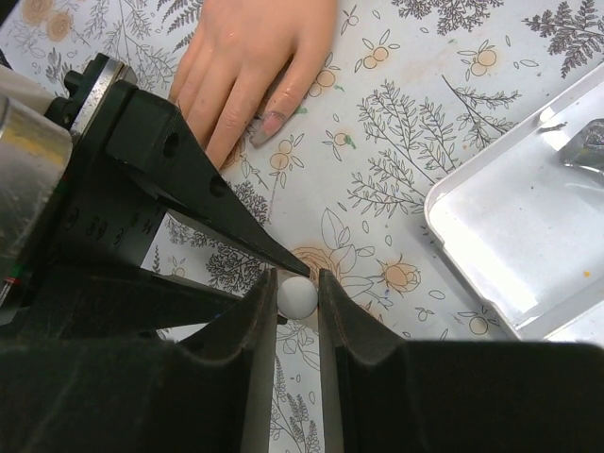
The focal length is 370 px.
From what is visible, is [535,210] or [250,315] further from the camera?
[535,210]

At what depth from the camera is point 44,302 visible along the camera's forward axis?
0.304 ft

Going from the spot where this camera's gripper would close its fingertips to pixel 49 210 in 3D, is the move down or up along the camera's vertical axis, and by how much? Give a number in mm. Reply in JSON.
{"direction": "up", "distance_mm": 24}

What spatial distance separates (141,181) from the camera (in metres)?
0.119

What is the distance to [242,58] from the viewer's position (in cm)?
21.9

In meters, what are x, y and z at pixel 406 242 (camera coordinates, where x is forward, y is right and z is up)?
(0.210, 0.059, -0.006)

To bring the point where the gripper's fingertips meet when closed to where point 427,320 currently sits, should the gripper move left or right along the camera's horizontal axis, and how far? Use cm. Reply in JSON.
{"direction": "right", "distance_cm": 6.9}

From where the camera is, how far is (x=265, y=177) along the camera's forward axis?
24.2 centimetres

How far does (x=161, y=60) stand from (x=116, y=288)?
0.235 m

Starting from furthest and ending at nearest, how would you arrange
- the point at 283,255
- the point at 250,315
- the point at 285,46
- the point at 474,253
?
the point at 285,46, the point at 474,253, the point at 283,255, the point at 250,315

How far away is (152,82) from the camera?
0.282 m

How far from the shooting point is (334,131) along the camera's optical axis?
0.232 meters

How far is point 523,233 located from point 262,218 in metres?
0.148

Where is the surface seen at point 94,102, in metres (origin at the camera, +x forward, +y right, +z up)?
(0.102, -0.057, 0.036)

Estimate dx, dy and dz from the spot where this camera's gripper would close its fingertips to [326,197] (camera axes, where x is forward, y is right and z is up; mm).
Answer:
(79, 16, 39)

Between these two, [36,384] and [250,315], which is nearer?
[36,384]

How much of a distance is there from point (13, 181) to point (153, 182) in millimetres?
61

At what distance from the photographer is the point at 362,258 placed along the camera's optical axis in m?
0.216

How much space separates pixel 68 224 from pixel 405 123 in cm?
18.3

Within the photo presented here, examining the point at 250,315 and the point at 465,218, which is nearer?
the point at 250,315

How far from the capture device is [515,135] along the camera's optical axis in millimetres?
190

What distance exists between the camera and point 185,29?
0.279 m

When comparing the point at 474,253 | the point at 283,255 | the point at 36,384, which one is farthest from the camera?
the point at 474,253

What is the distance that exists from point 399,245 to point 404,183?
36 mm

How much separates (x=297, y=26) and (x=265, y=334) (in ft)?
0.637

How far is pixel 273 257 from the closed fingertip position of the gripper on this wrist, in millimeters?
25

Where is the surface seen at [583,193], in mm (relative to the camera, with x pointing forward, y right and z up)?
(184, 141, 18)
